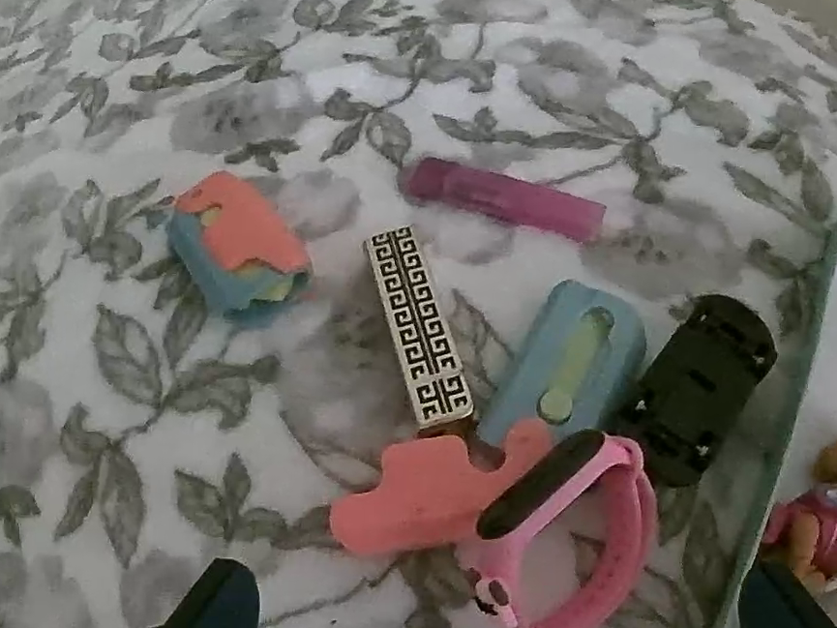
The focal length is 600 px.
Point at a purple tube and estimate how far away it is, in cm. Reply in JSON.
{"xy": [508, 199], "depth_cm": 23.1}
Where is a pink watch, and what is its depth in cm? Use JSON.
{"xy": [566, 548], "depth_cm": 18.6}
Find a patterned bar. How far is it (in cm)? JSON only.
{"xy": [421, 325], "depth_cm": 19.8}
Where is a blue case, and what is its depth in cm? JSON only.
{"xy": [576, 354], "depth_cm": 19.7}
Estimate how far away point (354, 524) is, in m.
0.17
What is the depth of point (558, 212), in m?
0.23
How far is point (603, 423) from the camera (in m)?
0.19
